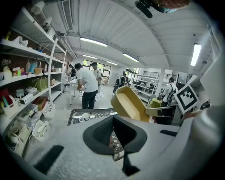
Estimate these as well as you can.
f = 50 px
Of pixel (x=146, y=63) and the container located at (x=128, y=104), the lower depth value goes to the container located at (x=128, y=104).
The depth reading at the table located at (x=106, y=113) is 0.70 m.
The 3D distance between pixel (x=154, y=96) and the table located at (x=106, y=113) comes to 2.90 m.
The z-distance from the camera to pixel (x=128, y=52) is 2.83 m.
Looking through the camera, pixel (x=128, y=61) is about 4.30 m away.
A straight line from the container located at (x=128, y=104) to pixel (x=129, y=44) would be 3.01 m long.
